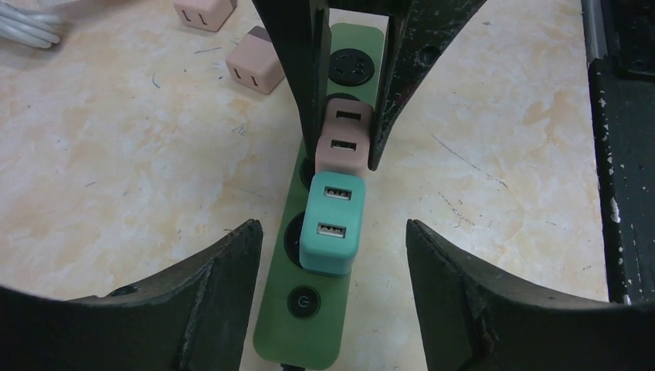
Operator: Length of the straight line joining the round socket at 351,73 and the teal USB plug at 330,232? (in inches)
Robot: 5.7
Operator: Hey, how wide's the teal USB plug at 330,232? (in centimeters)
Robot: 2.5
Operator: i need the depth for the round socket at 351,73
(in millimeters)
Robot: 246
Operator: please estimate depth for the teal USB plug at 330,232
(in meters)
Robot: 0.146
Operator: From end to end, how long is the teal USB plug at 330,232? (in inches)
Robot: 1.9
